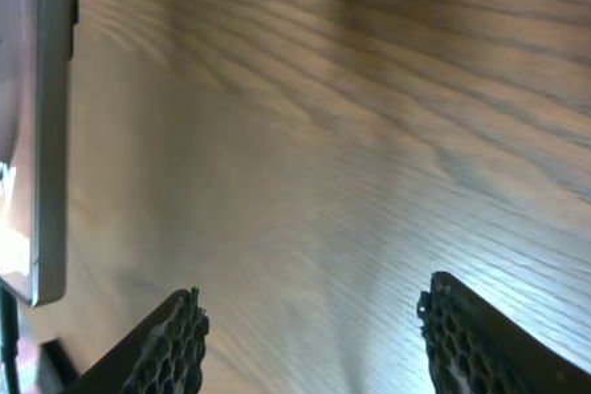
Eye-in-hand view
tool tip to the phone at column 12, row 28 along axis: 1.7 inches
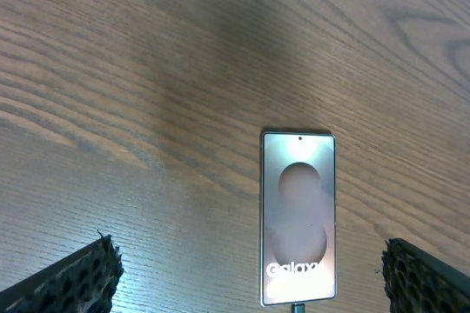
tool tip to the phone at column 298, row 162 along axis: 6.8 inches
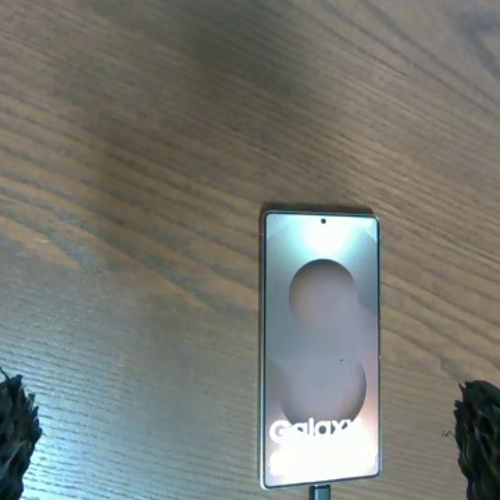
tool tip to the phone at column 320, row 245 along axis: 6.9 inches
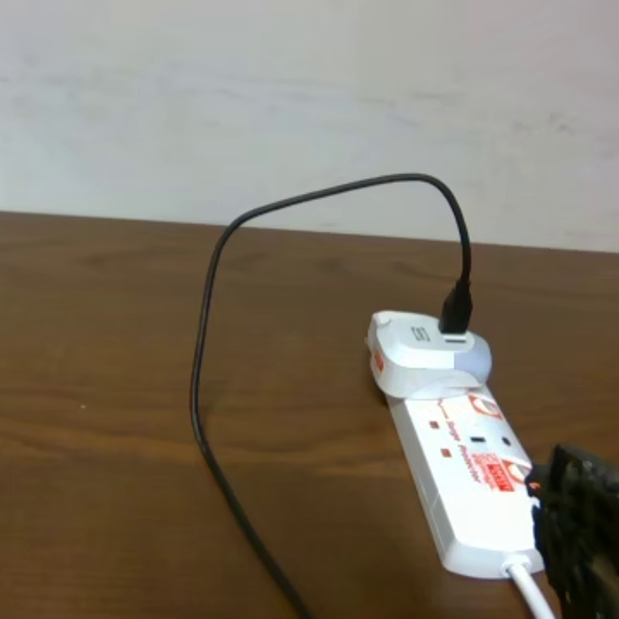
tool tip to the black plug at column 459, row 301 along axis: 9.3 inches
